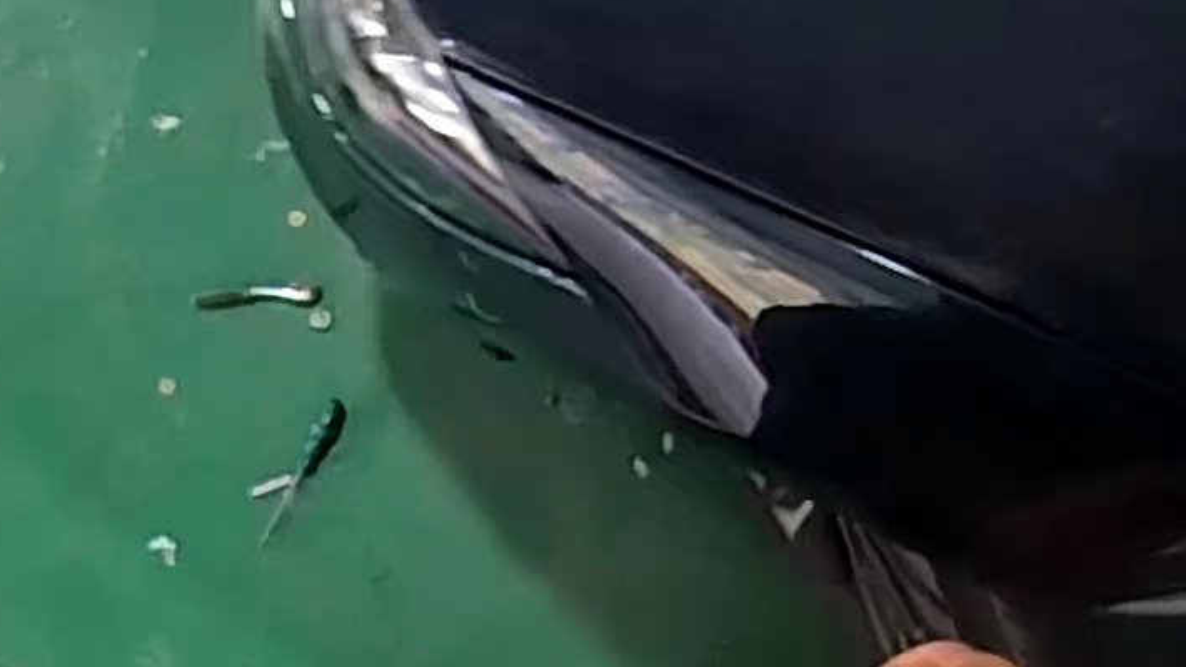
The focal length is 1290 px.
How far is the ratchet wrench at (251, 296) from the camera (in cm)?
145.6
